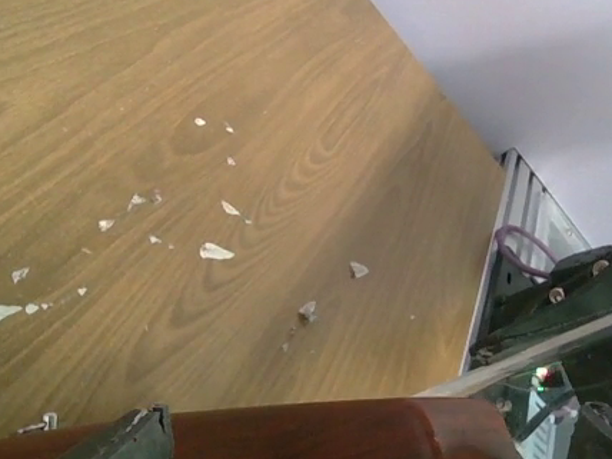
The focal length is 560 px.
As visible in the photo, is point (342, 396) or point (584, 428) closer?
point (584, 428)

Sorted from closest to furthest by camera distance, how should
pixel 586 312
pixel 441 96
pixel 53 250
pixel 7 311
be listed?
pixel 586 312, pixel 7 311, pixel 53 250, pixel 441 96

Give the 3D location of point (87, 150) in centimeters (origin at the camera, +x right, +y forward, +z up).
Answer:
(-11.3, 30.5, 4.1)

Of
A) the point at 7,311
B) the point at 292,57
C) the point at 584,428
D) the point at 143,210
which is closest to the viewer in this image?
the point at 584,428

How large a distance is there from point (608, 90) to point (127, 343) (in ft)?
1.97

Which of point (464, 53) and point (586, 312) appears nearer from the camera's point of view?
point (586, 312)

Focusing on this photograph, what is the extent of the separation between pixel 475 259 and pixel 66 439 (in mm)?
450

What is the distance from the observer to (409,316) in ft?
1.39

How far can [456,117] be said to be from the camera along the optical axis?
643mm

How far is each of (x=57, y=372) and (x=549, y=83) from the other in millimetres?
607

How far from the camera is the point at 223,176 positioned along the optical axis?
1.182 feet

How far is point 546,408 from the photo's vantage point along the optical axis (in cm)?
48.9

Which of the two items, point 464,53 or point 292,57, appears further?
point 464,53

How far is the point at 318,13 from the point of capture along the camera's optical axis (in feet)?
1.75

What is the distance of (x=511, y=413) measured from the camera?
43.8 cm

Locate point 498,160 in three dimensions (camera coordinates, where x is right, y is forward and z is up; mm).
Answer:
(258, 731, 92)

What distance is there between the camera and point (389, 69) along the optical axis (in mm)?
582

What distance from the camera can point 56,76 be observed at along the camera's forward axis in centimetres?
31.2

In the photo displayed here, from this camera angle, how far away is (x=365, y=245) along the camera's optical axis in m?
0.42

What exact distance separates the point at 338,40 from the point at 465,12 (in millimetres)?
195

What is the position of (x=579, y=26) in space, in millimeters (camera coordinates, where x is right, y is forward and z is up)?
(304, 595, 226)

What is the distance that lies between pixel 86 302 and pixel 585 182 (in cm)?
64.6

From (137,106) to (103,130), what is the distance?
0.03 metres
